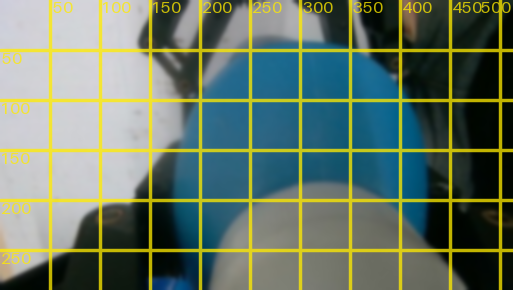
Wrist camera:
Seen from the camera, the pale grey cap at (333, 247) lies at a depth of 5.0 cm.
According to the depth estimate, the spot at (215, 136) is 7.4 cm from the camera.
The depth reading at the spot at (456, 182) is 44.9 cm.
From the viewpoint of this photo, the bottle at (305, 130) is 7.1 cm away.
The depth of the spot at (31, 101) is 35.5 cm.
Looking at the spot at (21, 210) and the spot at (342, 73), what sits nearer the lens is the spot at (342, 73).
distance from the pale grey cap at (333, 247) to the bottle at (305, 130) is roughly 2.9 cm
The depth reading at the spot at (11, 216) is 41.2 cm.
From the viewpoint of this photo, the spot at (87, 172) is 38.1 cm away.
